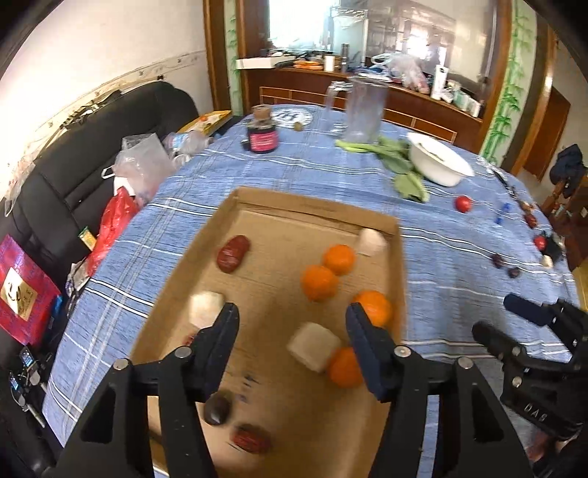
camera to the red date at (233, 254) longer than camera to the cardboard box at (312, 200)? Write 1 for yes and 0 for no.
0

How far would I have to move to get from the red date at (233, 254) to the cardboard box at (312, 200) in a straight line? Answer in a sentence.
They're about 4.2 in apart.

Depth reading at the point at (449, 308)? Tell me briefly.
8.1 in, roughly.

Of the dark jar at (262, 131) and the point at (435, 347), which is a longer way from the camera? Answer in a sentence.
The dark jar at (262, 131) is the more distant one.

